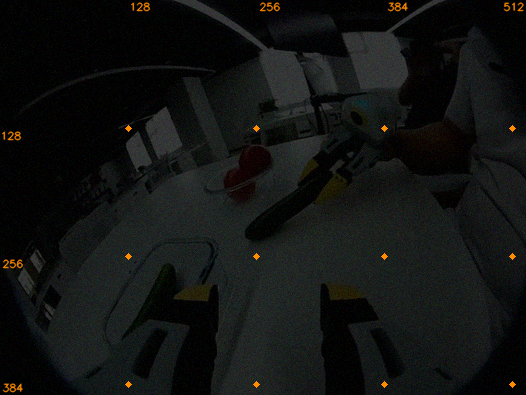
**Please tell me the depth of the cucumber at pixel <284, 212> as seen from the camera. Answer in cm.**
Around 25.5 cm.

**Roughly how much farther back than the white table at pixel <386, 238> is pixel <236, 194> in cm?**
Around 18.9 cm.

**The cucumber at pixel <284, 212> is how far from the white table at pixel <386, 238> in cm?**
Around 15.0 cm.

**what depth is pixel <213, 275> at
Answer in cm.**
Around 22.1 cm.

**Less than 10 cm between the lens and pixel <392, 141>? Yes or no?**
No.

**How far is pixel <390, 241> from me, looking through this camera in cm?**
Around 17.0 cm.

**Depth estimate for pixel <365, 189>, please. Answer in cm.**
Around 27.5 cm.

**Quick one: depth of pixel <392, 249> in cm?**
Around 15.9 cm.

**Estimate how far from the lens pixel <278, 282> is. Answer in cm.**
Around 18.4 cm.

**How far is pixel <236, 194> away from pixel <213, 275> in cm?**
Around 18.7 cm.

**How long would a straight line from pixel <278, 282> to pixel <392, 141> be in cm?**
Around 28.9 cm.

